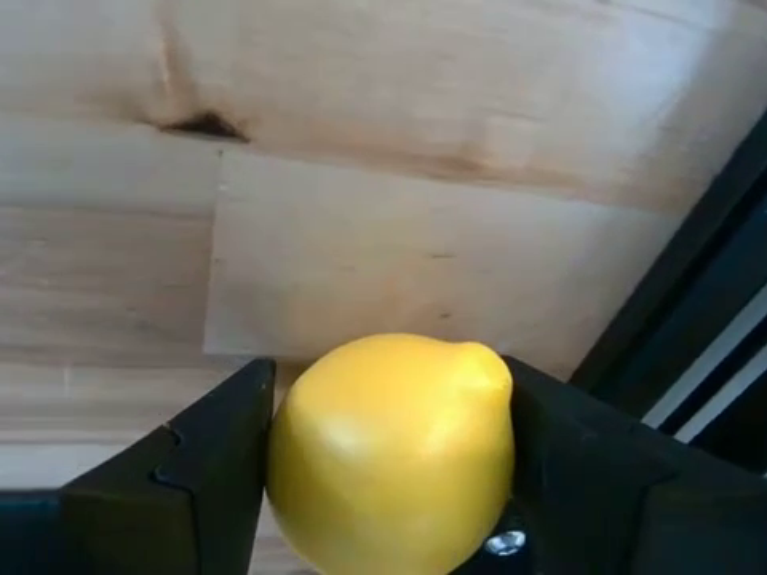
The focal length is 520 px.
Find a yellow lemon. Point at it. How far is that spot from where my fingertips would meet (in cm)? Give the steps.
Where the fingertips would meet: pixel (389, 376), depth ≈ 10.9 cm
Yellow lemon: pixel (392, 448), depth ≈ 7.8 cm
Forward = object depth − fingertip depth = 7.8 − 10.9 = -3.1 cm
Right of the fingertips ≈ -0.3 cm
Down from the fingertips ≈ 0.6 cm
Distance = √(forward² + right² + down²) = √((-3.1)² + (-0.3)² + 0.6²) = 3.2 cm
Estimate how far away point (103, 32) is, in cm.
6.5
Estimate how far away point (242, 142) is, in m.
0.077
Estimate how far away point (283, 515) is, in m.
0.088
